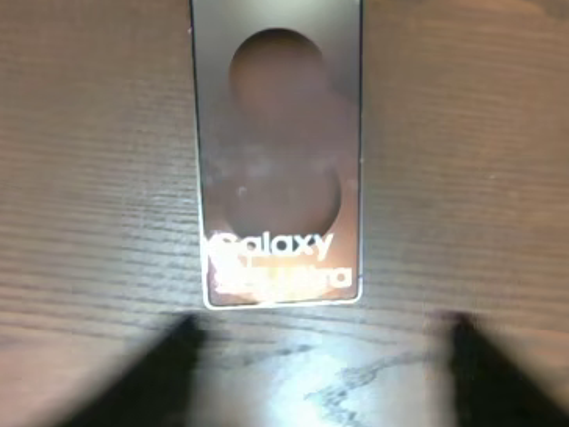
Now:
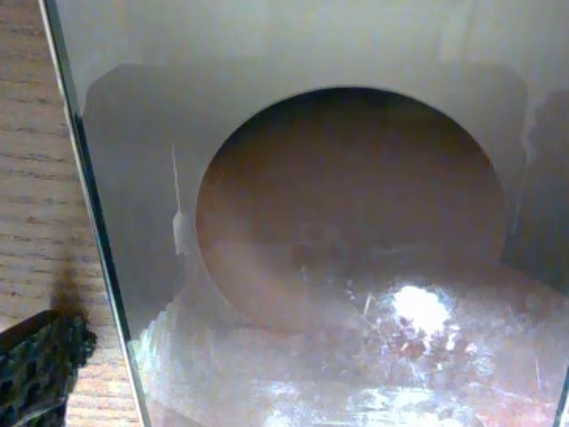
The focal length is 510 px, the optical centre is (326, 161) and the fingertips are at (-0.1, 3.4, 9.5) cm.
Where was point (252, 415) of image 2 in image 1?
[244, 163]
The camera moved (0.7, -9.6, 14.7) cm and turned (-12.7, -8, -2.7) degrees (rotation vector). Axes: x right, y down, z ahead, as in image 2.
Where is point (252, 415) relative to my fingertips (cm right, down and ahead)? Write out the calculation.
In image 1: (244, 163)
Lens distortion: small
With the camera's turn undone = (244, 163) rotated by (12.7, 8, 2.7) degrees = (318, 46)
Disparity in y = 46 - 415 = -369 px
Pixels from centre = 46 - 161 = -115 px
Depth = (focal length * move down - pixels from centre * move ahead) / disparity = (510 * (-9.6) - (-115) * 14.7) / (-369) = (-4896 - (-1690.5)) / (-369) = -3205.5 / (-369) = 8.7 cm
Right of the camera = (x - centre x) * depth / focal length = (252 - 326) * 8.7 / 510 = -1.3 cm
Down from the camera = (y - centre y) * depth / focal length = (415 - 161) * 8.7 / 510 = 4.3 cm
From the fingertips = (right, down, depth) - fingertips = (-1.3, 4.3, 8.7) - (-0.1, 3.4, 9.5) = (-1.2, 0.9, -0.8) cm
Between the fingers? yes
